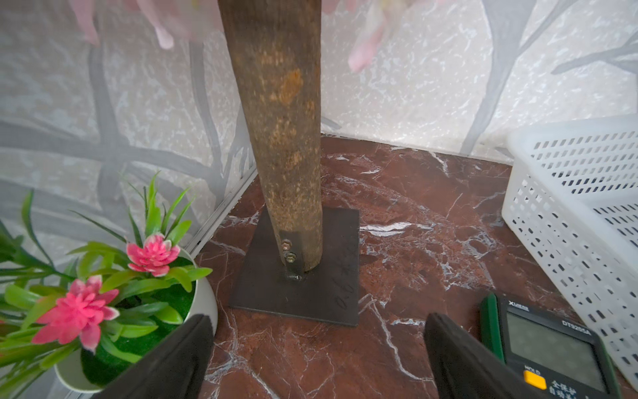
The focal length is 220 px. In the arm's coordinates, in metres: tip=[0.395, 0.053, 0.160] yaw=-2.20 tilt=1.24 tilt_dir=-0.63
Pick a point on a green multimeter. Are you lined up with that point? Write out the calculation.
Green multimeter: at (552, 351)
Spot straight below the gripper: (322, 380)
Error right in the image ≈ 0.196 m
Error up in the image ≈ 0.013 m
Image right, in the arm's axes = (cos(yaw), sin(yaw)) = (cos(-2.20), sin(-2.20)) = (-0.589, -0.808)
Image up, in the arm's axes = (-sin(yaw), cos(yaw)) = (0.808, -0.589)
Move = error right · image right + error up · image up = 0.196 · (-0.589, -0.808) + 0.013 · (0.808, -0.589) = (-0.105, -0.166) m
Target = tip + move = (0.395, 0.053) + (-0.105, -0.166) = (0.290, -0.113) m
Length of the move = √((-0.105)² + (-0.166)²) = 0.196 m
Lined up (within 0.02 m)? 0.196 ≥ 0.02, so no
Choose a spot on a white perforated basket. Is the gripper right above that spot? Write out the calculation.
White perforated basket: at (570, 206)
Spot straight below the gripper: (322, 380)
Error right in the image ≈ 0.209 m
Error up in the image ≈ 0.092 m
Image right, in the arm's axes = (cos(yaw), sin(yaw)) = (cos(-2.20), sin(-2.20)) = (-0.589, -0.808)
Image up, in the arm's axes = (-sin(yaw), cos(yaw)) = (0.808, -0.589)
Move = error right · image right + error up · image up = 0.209 · (-0.589, -0.808) + 0.092 · (0.808, -0.589) = (-0.049, -0.223) m
Target = tip + move = (0.395, 0.053) + (-0.049, -0.223) = (0.346, -0.170) m
Length of the move = √((-0.049)² + (-0.223)²) = 0.228 m
Lined up (within 0.02 m)? 0.228 ≥ 0.02, so no
